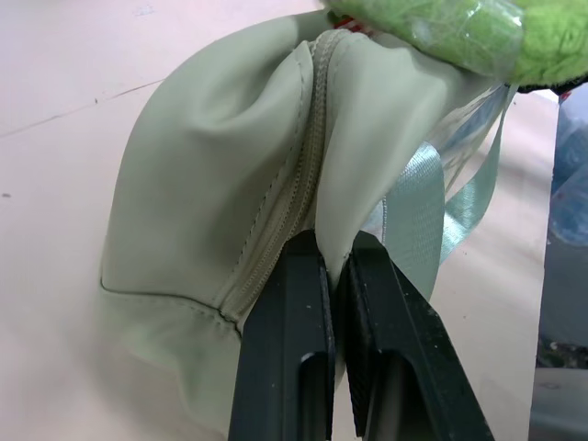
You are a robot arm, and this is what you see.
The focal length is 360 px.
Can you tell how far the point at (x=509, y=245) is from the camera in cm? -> 29.9
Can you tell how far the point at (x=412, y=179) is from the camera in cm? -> 10.7
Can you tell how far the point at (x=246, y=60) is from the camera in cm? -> 9.7
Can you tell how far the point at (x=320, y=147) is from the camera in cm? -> 9.2
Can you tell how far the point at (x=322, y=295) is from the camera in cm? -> 6.5
